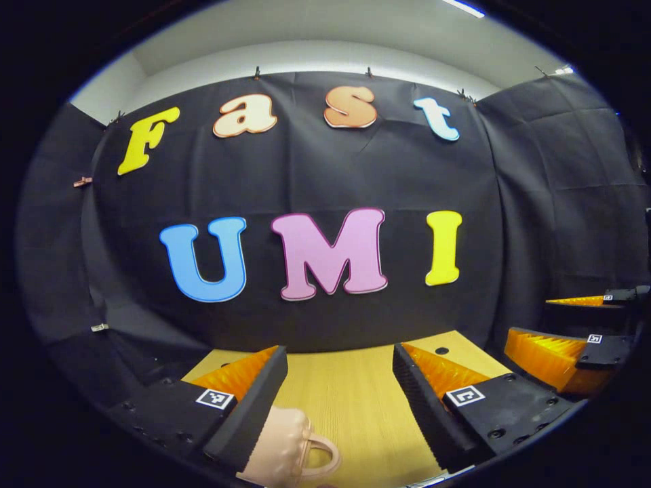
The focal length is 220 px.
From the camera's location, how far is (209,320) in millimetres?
717

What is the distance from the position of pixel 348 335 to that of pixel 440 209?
62.1 cm

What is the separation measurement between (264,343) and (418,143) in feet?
3.39

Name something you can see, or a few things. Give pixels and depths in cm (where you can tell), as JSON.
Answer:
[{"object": "small pale pink suitcase", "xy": [284, 451]}, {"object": "wooden table", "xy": [345, 400], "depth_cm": 46.6}]

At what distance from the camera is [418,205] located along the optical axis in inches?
27.24

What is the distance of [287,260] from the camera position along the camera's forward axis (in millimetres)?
695

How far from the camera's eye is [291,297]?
0.70 m

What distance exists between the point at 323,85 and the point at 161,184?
0.79 meters

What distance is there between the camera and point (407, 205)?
2.275 ft

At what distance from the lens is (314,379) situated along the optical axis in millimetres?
590

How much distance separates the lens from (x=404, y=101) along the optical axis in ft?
2.18

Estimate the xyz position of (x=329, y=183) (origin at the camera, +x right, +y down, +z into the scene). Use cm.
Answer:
(1.1, -22.5, 68.3)

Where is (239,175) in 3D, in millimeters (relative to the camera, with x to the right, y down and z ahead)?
(-296, -265, 664)

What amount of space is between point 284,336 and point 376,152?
818mm

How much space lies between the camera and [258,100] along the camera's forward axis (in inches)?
25.00
